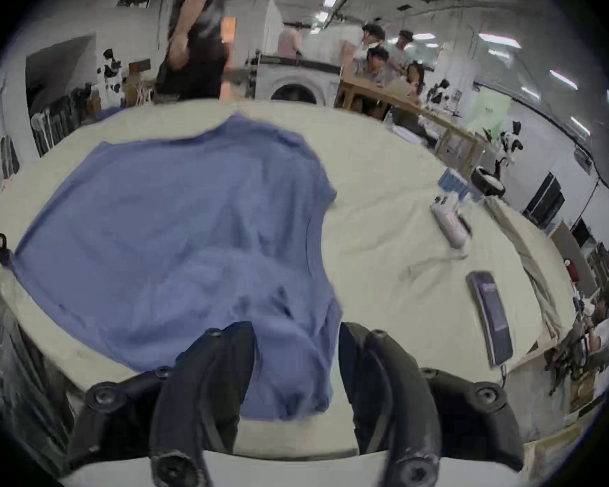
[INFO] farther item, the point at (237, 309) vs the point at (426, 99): The point at (426, 99).
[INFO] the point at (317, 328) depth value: 16.6 centimetres.
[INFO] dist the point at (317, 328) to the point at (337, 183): 25.8 centimetres.
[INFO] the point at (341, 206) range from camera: 29.7 centimetres.
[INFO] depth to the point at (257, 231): 23.0 centimetres.
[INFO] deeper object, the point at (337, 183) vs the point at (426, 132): The point at (426, 132).
